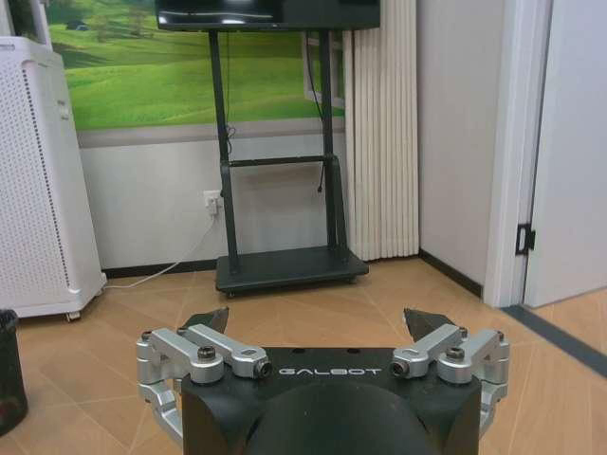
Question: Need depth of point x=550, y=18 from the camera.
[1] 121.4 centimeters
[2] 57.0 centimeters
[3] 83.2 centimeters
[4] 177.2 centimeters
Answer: 1

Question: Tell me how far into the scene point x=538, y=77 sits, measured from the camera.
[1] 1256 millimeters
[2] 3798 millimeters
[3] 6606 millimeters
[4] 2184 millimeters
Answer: 1

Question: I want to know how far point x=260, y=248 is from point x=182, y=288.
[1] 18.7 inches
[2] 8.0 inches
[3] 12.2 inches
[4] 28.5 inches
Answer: 1

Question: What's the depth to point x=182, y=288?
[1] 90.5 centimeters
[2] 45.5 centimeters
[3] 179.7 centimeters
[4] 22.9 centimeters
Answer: 3

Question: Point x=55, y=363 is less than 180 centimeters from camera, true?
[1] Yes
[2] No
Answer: 1

